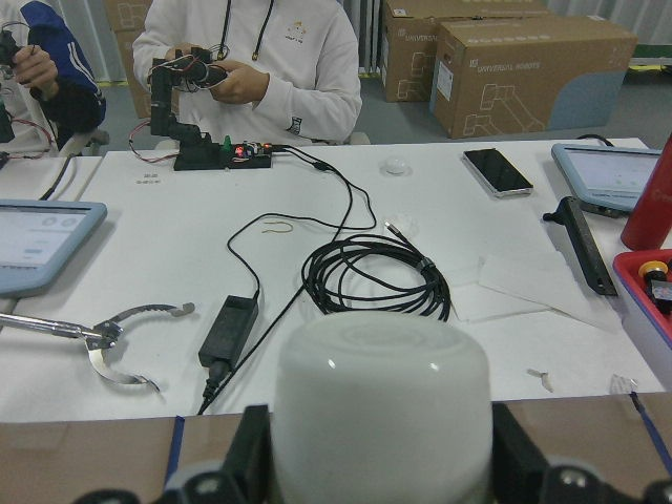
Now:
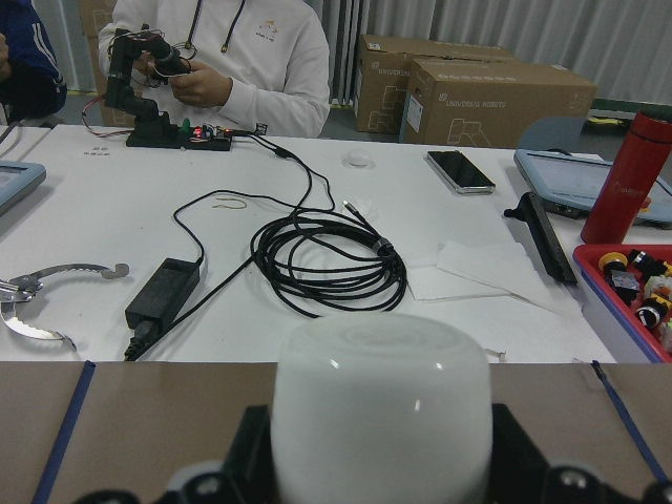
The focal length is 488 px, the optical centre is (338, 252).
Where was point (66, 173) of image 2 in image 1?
[124, 206]
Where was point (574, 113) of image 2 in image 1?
[614, 68]
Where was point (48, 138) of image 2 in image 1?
[102, 167]
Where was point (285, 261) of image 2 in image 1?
[335, 289]
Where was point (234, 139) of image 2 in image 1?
[274, 154]
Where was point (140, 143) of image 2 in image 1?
[186, 166]
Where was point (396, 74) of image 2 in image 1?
[423, 39]
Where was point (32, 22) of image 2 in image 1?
[67, 42]
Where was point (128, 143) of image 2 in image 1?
[176, 167]
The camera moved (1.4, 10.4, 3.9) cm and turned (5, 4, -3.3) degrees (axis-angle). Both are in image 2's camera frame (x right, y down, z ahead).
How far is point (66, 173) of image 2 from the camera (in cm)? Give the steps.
Same point in image 1: (124, 206)
Lens distortion: small
Without the rotation = (124, 206) rotated by (-5, -4, 3.3) degrees = (85, 234)
Disparity in y = 234 - 173 = 61 px
Pixels from centre = 234 - 252 = -18 px
Depth = (focal length * move down - pixels from centre * move ahead) / disparity = (488 * 10.4 - (-18) * 3.9) / 61 = (5075.2 - (-70.2)) / 61 = 5145.4 / 61 = 84.4 cm
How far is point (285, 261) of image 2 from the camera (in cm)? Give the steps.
Same point in image 1: (335, 289)
Lens distortion: small
Without the rotation = (335, 289) rotated by (-5, -4, 3.3) degrees = (297, 331)
Disparity in y = 331 - 261 = 70 px
Pixels from centre = 331 - 252 = 79 px
Depth = (focal length * move down - pixels from centre * move ahead) / disparity = (488 * 10.4 - 79 * 3.9) / 70 = (5075.2 - 308.1) / 70 = 4767.1 / 70 = 68.1 cm
